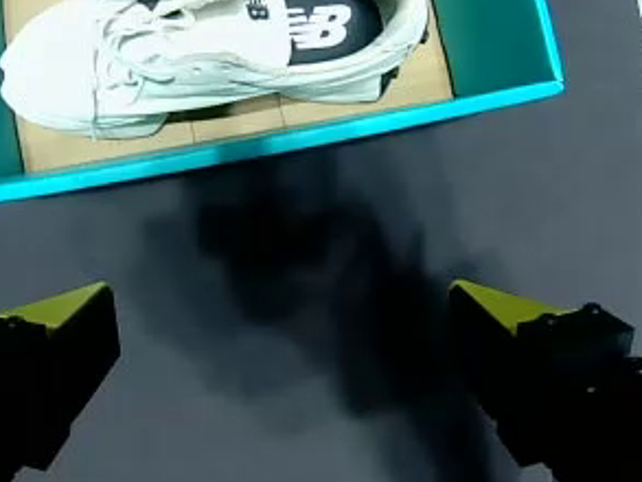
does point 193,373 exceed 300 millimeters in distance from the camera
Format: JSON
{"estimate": true}
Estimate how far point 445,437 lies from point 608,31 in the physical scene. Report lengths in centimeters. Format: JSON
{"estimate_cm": 44.4}
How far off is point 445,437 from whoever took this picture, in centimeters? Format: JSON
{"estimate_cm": 43.8}
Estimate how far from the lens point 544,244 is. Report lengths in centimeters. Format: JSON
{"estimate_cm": 41.1}
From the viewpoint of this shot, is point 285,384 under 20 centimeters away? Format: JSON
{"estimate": false}
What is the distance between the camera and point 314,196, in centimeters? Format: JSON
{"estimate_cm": 36.0}
